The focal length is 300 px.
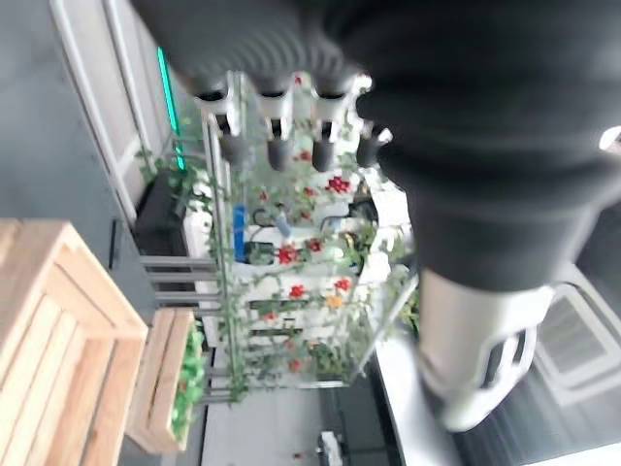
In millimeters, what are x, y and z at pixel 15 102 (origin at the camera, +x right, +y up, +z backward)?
(-443, 217, -440)

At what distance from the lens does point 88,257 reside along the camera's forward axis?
44.0cm

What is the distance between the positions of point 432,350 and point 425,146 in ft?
0.226

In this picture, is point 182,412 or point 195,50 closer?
point 195,50

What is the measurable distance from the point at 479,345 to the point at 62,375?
0.698m

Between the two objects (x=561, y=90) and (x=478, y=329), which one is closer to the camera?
(x=561, y=90)

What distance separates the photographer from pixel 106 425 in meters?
0.575

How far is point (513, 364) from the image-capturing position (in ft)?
0.336

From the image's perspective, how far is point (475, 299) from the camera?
0.264 ft

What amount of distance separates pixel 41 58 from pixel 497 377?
74.8 centimetres

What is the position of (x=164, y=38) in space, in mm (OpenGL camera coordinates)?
(-38, 53, -75)

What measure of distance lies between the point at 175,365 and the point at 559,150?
1.178 metres

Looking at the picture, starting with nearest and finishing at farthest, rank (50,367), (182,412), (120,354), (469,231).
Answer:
1. (469,231)
2. (50,367)
3. (120,354)
4. (182,412)

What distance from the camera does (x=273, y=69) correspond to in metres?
0.084

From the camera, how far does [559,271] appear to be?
74 millimetres

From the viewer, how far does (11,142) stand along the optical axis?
432 mm

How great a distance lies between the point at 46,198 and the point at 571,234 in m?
0.692

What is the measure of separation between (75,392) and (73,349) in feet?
0.252

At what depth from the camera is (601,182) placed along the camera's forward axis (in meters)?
0.057

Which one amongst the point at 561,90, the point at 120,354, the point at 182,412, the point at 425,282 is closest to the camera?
the point at 561,90

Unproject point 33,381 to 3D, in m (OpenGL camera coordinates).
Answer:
(-0.440, -0.203, -0.468)

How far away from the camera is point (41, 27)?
0.497 metres

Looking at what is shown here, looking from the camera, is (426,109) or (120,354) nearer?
(426,109)
